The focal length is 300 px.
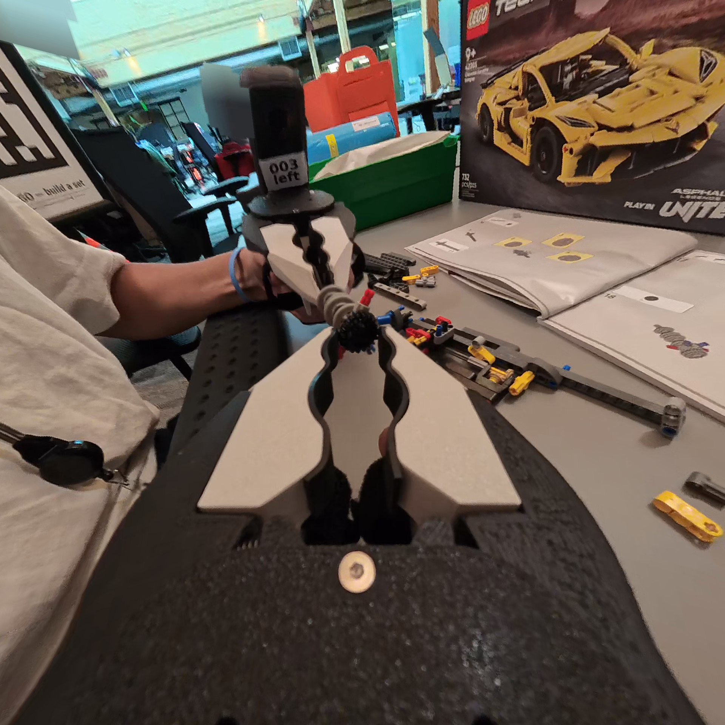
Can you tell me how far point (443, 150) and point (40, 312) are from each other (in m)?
0.585

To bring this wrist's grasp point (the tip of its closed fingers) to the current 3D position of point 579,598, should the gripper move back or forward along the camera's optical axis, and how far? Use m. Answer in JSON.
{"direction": "back", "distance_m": 0.103}

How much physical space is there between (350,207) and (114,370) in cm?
43.6

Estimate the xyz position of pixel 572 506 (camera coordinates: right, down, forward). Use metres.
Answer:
(0.043, 0.030, 0.063)

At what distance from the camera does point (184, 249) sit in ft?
4.031

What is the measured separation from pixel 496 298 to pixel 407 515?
9.63 inches

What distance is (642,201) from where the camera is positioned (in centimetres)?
35.9

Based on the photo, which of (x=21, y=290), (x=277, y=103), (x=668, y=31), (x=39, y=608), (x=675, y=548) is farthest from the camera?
(x=668, y=31)

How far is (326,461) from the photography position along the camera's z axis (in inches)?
2.85

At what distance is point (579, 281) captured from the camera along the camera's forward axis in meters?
0.291

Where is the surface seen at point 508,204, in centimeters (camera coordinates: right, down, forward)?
(24.3, -26.3, 50.7)

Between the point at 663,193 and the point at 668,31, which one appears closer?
the point at 668,31

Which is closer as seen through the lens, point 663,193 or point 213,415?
point 213,415

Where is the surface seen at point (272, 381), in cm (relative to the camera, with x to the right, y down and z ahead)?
(-2.9, 0.6, 9.8)

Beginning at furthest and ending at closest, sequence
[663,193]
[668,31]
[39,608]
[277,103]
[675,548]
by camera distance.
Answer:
[663,193] → [668,31] → [277,103] → [39,608] → [675,548]

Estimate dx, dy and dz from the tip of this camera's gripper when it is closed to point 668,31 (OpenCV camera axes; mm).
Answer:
(290, -298, 135)

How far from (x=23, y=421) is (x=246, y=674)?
266 mm

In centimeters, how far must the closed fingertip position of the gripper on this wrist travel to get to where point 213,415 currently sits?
16.7

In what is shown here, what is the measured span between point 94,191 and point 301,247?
28.11 inches

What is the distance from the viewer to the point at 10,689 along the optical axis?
0.154 meters

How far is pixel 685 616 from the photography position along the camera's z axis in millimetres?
126

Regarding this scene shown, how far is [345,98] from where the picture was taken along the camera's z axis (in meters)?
1.183

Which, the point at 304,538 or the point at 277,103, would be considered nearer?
the point at 304,538

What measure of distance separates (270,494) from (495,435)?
57 mm

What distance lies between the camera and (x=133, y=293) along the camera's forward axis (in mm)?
369

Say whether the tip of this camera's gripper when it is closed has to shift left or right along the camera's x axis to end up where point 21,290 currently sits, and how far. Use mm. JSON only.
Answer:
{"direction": "left", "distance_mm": 270}

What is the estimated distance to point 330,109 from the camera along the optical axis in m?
1.214
